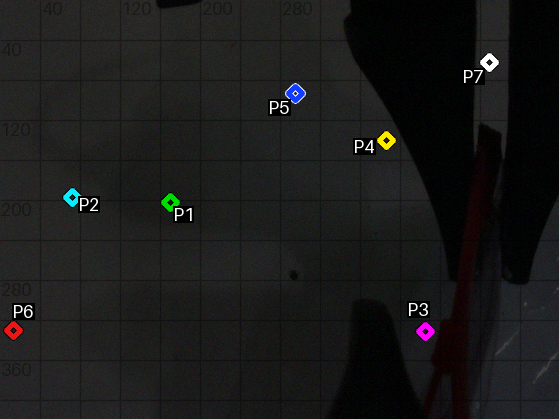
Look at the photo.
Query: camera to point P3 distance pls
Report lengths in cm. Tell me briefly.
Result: Estimated at 22.7cm.
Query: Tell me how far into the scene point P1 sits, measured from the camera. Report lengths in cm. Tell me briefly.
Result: Roughly 23.3cm from the viewpoint.
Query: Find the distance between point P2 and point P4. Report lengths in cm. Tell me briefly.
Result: They're about 14.2cm apart.
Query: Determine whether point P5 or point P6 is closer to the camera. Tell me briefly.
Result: The closer one is point P6.
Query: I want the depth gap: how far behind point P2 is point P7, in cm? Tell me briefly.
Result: About 3.5cm further away.
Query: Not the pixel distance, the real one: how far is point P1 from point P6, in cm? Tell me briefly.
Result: It comes to 8.0cm.
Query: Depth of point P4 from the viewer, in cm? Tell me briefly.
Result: It's 25.1cm away.
